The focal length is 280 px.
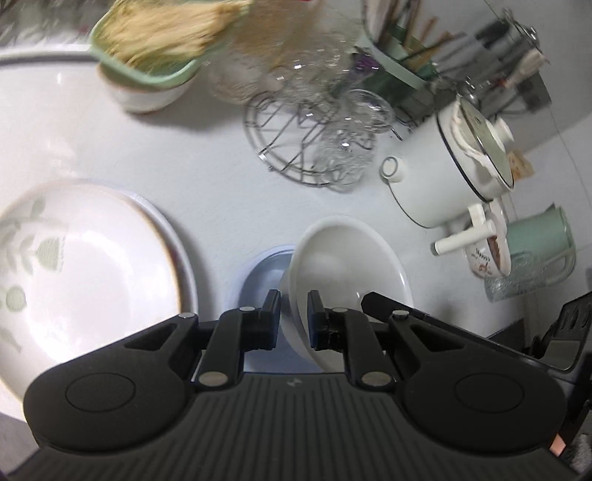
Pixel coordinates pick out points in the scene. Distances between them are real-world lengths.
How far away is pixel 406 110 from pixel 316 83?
14.86 inches

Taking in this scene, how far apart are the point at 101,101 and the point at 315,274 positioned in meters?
0.313

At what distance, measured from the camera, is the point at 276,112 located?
37.0 cm

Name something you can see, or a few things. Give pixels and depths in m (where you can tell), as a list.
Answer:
- white bowl (344, 259): 0.199 m
- pale blue dish (264, 273)
- white electric pot (444, 166): 0.348 m
- mint mug (536, 241)

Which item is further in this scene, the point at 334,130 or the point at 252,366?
the point at 334,130

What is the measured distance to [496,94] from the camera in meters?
0.396

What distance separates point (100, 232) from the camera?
0.199 metres

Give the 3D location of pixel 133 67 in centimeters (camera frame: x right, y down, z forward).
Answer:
(-15.4, -15.6, 19.5)

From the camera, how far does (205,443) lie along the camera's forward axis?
1.52 inches

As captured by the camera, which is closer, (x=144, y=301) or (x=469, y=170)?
(x=144, y=301)

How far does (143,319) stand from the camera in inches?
7.74

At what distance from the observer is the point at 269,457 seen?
37 mm

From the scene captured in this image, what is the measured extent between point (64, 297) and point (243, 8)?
11.96 inches

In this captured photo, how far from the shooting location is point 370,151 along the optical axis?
300 mm

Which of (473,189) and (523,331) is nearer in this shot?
(473,189)

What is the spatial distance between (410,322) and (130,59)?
29.9 centimetres

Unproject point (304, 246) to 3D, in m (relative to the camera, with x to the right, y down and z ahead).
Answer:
(0.005, 0.008, 0.165)

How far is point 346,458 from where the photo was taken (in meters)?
0.037
